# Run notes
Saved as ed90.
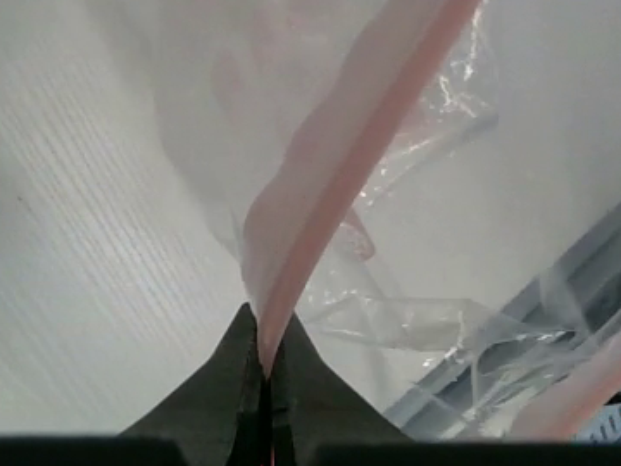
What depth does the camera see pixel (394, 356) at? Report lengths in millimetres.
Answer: I'd say 388 mm.
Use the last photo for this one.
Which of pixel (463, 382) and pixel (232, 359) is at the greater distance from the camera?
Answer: Probably pixel (463, 382).
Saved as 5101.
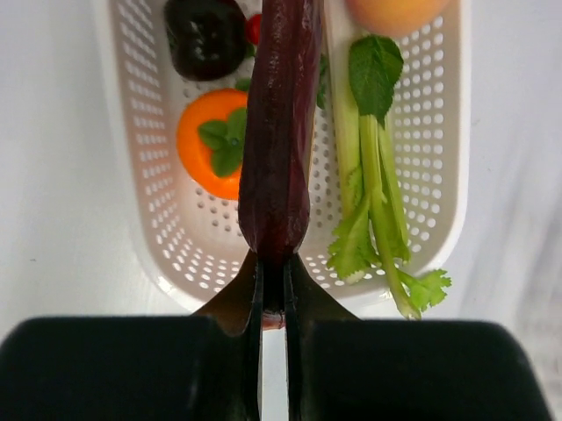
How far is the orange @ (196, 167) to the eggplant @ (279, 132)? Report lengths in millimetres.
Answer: Estimated: 146 mm.
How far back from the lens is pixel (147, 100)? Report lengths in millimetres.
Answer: Somewhere near 246 mm.
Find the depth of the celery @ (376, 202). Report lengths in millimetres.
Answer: Approximately 277 mm.
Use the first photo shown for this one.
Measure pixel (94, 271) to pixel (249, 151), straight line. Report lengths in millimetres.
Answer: 90 mm or so.
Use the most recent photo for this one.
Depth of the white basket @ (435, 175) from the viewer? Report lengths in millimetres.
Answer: About 267 mm from the camera.
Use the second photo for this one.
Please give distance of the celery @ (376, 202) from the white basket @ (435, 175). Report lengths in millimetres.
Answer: I get 49 mm.
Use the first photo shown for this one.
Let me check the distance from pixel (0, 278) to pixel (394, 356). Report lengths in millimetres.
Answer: About 217 mm, straight-line.
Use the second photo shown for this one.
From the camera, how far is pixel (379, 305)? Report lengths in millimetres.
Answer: Depth: 347 mm.
